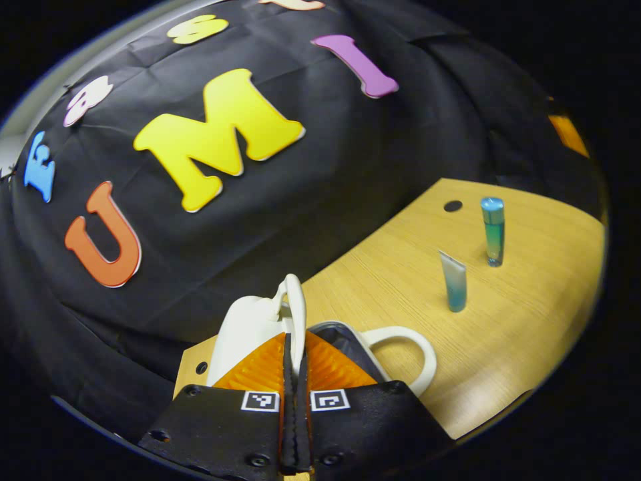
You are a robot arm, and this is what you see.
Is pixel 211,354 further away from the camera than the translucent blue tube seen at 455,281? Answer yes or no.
yes
